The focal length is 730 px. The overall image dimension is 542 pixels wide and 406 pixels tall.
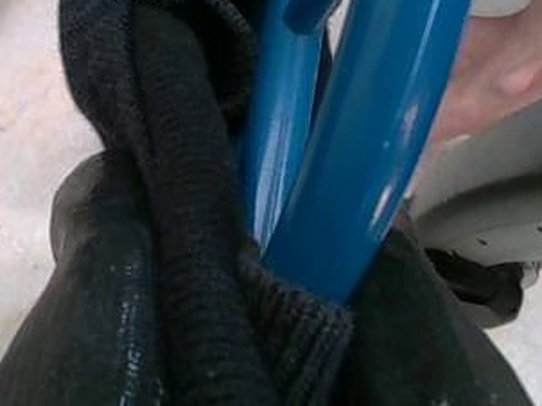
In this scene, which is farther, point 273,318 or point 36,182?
point 36,182

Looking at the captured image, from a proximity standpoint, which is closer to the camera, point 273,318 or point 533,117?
point 273,318

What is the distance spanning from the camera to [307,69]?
0.279 feet

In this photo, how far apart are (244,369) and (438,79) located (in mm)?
28

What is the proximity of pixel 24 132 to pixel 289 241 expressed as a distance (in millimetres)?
842

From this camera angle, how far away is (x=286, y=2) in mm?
87

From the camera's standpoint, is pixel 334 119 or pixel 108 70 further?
pixel 108 70

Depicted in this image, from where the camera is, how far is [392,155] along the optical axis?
62 mm

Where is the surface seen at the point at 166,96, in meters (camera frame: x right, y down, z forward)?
(-0.012, -0.012, 0.081)

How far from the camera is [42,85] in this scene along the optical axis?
0.871 metres

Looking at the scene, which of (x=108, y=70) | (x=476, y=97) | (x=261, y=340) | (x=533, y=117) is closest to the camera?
(x=261, y=340)

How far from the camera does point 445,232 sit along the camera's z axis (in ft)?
1.380

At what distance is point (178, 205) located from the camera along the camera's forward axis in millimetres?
68

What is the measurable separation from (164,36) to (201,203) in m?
0.028

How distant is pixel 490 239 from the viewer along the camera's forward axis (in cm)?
40.1

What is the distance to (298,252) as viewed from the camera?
6.7 centimetres

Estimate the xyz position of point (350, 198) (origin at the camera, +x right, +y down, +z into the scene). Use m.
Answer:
(0.007, 0.000, 0.064)

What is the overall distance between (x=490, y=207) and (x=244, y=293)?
0.345m

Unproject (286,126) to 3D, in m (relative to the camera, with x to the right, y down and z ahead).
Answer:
(0.002, -0.009, 0.082)

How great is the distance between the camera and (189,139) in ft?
0.250

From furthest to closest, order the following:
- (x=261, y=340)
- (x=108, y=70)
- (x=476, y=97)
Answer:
1. (x=476, y=97)
2. (x=108, y=70)
3. (x=261, y=340)

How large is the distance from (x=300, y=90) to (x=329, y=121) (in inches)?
0.83
